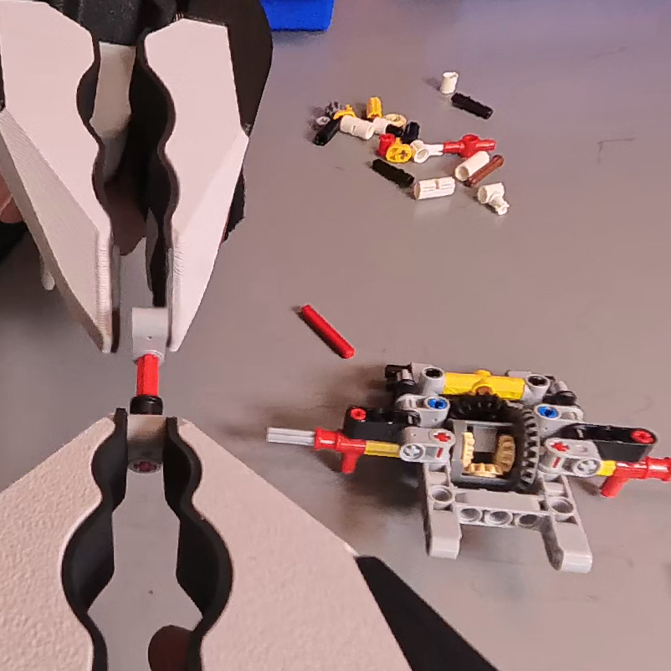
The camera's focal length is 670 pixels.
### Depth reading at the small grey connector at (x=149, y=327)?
Approximately 15.3 cm.

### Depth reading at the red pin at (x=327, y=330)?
Approximately 27.8 cm.

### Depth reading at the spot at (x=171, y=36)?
Approximately 20.1 cm.

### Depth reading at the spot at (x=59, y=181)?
Approximately 15.8 cm.

